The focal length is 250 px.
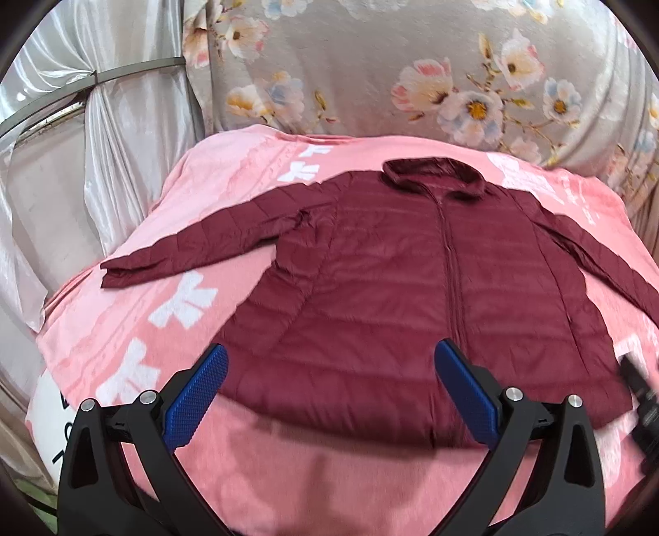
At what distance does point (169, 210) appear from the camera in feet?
1.811

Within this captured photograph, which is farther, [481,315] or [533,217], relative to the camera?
[533,217]

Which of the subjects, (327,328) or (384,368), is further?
(327,328)

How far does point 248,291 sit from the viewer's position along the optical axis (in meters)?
0.333

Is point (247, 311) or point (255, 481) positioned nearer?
point (255, 481)

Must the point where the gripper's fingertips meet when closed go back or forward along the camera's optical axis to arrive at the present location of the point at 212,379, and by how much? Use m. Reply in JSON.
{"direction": "back", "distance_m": 0.039}

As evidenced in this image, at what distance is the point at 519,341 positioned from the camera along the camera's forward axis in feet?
0.679

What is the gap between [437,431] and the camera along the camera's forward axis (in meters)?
0.156

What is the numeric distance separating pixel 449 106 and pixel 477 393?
0.775 m

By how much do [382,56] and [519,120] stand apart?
0.457 metres

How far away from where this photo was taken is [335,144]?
731 mm

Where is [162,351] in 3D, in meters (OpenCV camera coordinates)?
(-0.213, 0.105, 0.259)

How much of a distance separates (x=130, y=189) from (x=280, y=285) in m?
0.556

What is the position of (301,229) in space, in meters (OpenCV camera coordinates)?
(-0.045, -0.062, 0.405)

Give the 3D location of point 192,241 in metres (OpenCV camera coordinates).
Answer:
(-0.253, -0.050, 0.421)

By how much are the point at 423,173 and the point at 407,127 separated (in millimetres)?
244

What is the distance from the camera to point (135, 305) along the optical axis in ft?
1.064

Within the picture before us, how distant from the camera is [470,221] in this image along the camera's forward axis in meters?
0.388

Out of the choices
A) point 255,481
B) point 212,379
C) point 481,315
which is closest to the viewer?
point 212,379

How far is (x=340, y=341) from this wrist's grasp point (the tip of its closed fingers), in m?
0.114

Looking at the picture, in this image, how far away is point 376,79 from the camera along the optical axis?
1.805ft

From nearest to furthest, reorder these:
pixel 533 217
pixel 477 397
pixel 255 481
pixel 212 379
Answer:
pixel 477 397 < pixel 212 379 < pixel 255 481 < pixel 533 217

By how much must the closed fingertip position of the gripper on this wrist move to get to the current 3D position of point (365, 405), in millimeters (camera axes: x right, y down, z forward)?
(29, 75, 50)

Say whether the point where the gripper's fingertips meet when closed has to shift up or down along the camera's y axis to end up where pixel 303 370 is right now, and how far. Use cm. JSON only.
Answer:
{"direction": "down", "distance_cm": 5.6}

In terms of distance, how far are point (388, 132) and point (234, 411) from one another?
0.796 m

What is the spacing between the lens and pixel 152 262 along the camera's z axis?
38.4 cm

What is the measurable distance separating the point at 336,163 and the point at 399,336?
1.738ft
